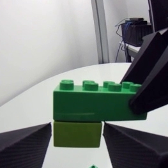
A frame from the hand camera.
Q1. Find the distance between the shorter lime brick at (x=77, y=134) and the camera.
(A) 90 mm
(B) 179 mm
(C) 356 mm
(D) 45 mm
A1. A

Q2. Need the shorter lime brick at (x=77, y=134)'s length.
(A) 31 mm
(B) 63 mm
(C) 15 mm
A2. A

